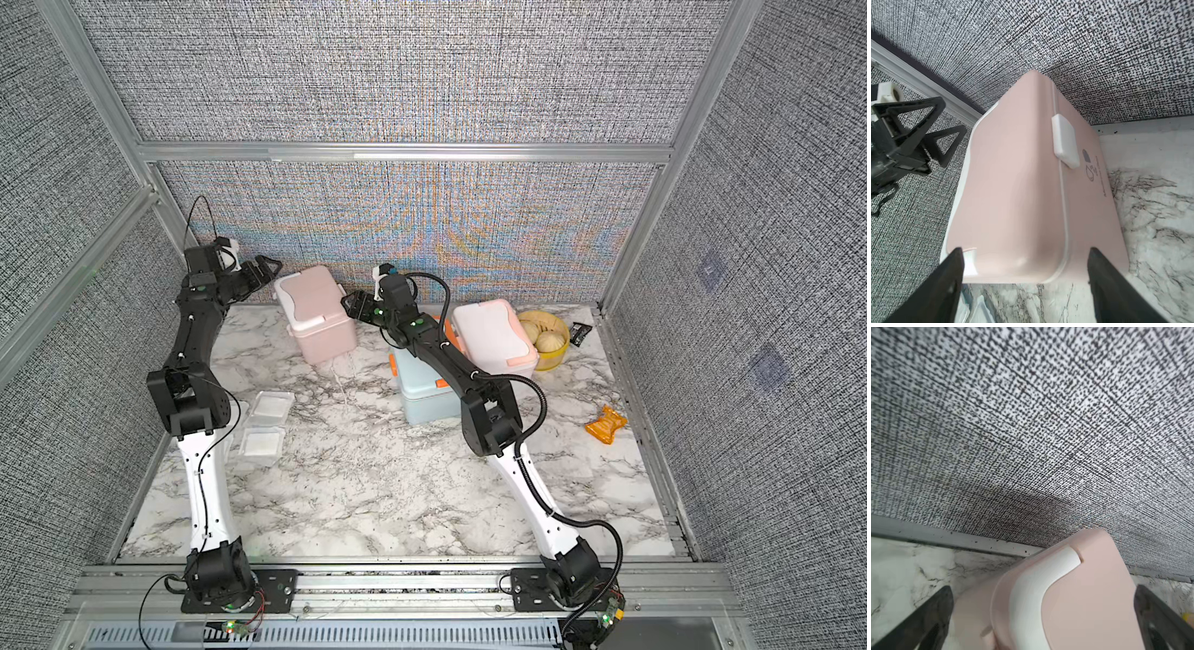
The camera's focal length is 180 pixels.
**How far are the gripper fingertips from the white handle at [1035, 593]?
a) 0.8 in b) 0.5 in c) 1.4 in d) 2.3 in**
c

